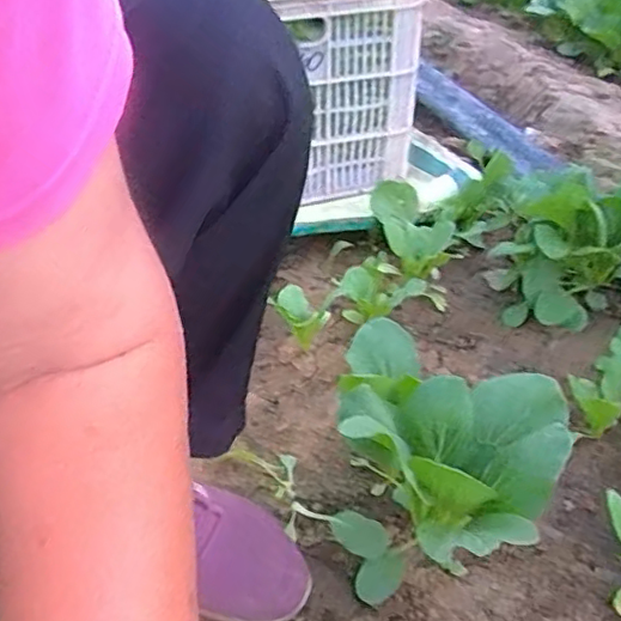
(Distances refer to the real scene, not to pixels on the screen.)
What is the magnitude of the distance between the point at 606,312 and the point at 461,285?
7.26 inches

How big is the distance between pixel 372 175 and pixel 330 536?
22.89 inches

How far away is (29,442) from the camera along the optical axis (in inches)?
9.85

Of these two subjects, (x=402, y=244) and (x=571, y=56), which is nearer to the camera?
(x=402, y=244)

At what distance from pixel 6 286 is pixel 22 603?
0.11 m

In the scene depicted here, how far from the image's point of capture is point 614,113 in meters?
1.12

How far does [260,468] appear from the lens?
63.3 cm

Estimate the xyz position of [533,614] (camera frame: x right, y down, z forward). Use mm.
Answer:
(176, 240, 541)

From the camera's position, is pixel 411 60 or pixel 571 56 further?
pixel 571 56

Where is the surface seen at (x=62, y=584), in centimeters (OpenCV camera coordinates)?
(-8.3, 9.2, 23.1)

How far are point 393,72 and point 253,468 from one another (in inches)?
22.49

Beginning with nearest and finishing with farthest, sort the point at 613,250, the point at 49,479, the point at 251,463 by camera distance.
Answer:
the point at 49,479
the point at 251,463
the point at 613,250

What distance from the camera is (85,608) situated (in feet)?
0.75

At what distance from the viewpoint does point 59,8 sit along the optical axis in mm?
175

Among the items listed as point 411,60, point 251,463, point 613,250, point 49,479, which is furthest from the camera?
point 411,60

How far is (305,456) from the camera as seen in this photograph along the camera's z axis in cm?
66.4

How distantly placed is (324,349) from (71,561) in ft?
1.85

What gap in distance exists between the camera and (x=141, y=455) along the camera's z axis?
252mm

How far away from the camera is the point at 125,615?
0.750ft

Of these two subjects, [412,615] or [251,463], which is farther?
[251,463]

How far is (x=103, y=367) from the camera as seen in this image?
25.2 centimetres

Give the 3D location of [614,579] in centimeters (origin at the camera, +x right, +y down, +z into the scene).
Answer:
(25.4, 22.5, 56.9)

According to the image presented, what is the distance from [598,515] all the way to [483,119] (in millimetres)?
719
